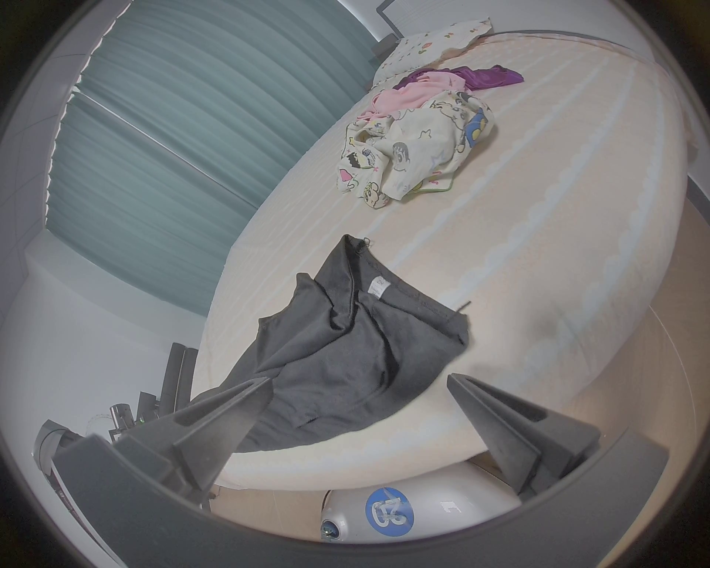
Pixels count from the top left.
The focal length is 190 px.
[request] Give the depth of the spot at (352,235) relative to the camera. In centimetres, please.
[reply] ~27.9 cm
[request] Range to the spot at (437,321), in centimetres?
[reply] ~14.0 cm
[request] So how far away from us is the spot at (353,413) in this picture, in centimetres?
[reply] ~14.2 cm
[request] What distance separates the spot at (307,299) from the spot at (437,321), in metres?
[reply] ~0.169 m
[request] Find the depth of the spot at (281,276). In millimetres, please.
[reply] ~389 mm
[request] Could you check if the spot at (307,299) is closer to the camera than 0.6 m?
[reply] yes
